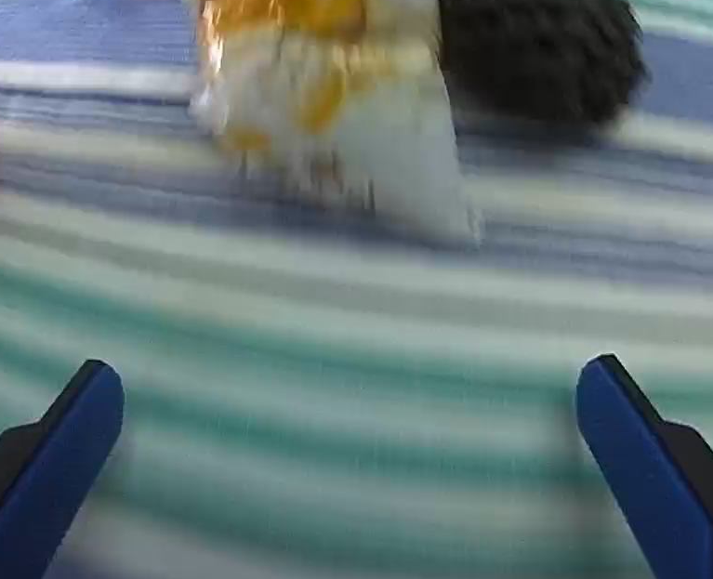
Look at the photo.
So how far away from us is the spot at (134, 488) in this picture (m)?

0.117 metres

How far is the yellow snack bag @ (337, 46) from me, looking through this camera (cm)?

11.3 centimetres

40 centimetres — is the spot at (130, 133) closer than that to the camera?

yep

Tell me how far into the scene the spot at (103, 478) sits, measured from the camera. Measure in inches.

4.6 inches

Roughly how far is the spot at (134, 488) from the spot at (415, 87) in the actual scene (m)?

0.109 metres

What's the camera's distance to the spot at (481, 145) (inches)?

6.3 inches

